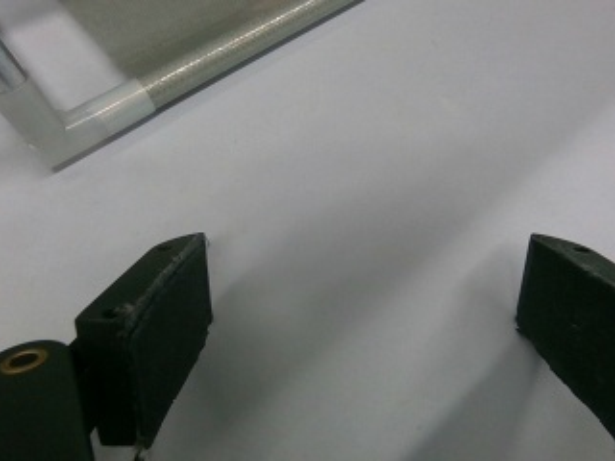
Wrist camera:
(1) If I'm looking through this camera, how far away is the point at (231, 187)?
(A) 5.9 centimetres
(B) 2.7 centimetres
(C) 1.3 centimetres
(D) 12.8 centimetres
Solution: (D) 12.8 centimetres
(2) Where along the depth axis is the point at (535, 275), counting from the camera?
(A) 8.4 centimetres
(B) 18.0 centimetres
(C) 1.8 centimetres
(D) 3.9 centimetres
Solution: (A) 8.4 centimetres
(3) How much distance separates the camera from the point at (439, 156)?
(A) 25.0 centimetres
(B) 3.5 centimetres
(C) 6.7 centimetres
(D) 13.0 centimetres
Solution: (D) 13.0 centimetres
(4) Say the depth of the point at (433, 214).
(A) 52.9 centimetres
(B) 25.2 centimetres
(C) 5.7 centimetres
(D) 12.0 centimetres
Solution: (D) 12.0 centimetres
